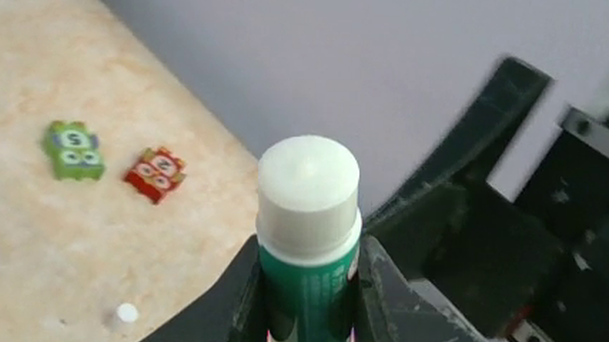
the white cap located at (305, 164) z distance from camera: 10.7 centimeters
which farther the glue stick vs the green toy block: The green toy block
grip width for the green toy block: 5.3 centimeters
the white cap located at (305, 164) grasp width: 1.7 centimeters
